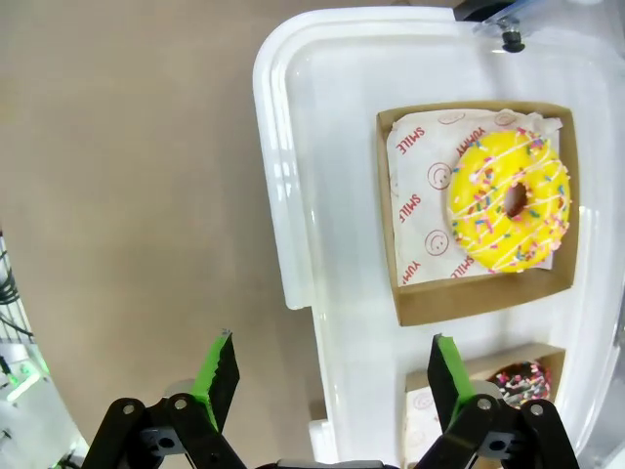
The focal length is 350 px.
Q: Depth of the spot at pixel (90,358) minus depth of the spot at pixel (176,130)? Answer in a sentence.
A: Along the viewing axis, the spot at pixel (90,358) lies beyond the spot at pixel (176,130) by 43 mm.
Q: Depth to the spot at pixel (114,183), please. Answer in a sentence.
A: The distance between the lens and the spot at pixel (114,183) is 223 mm.
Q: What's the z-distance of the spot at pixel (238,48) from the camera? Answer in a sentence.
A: The range from the camera to the spot at pixel (238,48) is 203 mm.
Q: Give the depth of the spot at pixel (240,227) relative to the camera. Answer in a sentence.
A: In camera coordinates, the spot at pixel (240,227) has a depth of 233 mm.
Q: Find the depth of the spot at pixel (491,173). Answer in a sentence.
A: Along the camera's viewing axis, the spot at pixel (491,173) is 189 mm out.
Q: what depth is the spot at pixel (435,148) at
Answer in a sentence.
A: Seen from the camera, the spot at pixel (435,148) lies at a depth of 216 mm.
